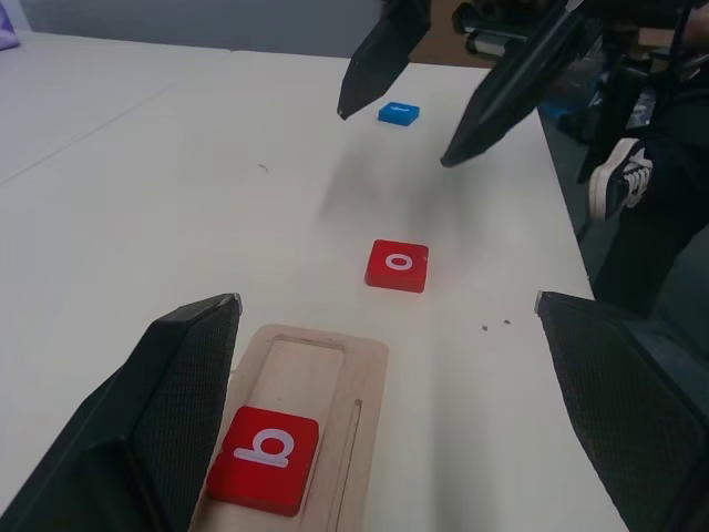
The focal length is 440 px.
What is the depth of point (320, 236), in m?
0.258
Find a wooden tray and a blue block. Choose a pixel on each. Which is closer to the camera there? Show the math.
Wooden tray: at (324, 377), depth ≈ 17.8 cm
Blue block: at (397, 113), depth ≈ 39.9 cm
Depths: 17.8 < 39.9
Closer: wooden tray
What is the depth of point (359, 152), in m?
0.351
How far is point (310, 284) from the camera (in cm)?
22.6
